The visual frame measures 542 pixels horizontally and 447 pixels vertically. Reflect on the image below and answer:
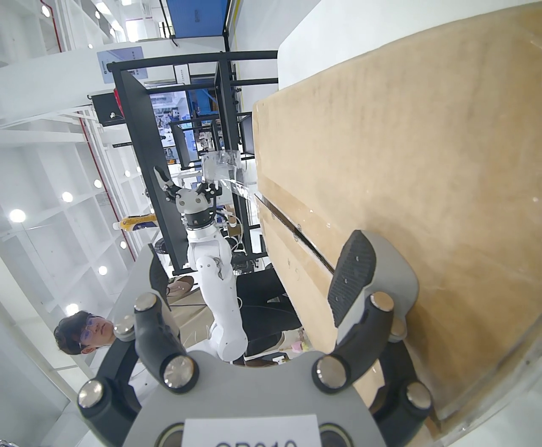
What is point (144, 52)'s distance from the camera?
2.750 metres

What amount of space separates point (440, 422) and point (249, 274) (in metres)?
0.985

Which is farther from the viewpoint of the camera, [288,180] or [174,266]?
[174,266]

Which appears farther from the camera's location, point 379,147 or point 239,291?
point 239,291

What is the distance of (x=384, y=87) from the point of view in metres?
0.078

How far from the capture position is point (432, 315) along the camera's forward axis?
0.244 ft

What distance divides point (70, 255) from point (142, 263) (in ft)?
17.721

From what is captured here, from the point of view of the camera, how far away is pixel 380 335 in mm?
64

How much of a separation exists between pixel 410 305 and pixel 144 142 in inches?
33.76

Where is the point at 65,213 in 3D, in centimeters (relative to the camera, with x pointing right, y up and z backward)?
(-389.0, 8.8, -376.7)

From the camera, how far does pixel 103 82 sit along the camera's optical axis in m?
2.774

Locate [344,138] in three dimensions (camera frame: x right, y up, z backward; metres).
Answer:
(0.040, 0.042, -0.106)

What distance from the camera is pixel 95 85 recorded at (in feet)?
9.082

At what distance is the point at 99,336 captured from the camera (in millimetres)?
862

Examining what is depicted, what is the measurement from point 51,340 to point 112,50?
451.5cm

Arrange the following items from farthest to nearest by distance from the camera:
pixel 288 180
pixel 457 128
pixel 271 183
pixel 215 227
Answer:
pixel 215 227 → pixel 271 183 → pixel 288 180 → pixel 457 128

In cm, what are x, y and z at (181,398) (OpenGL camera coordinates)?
(-2.2, -4.6, -5.0)

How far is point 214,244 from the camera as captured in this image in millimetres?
500

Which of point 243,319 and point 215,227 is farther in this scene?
point 243,319

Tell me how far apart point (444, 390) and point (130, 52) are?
4105 millimetres

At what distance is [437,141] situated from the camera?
64 mm

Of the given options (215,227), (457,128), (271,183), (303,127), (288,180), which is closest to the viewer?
(457,128)

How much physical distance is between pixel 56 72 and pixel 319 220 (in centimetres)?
439.5
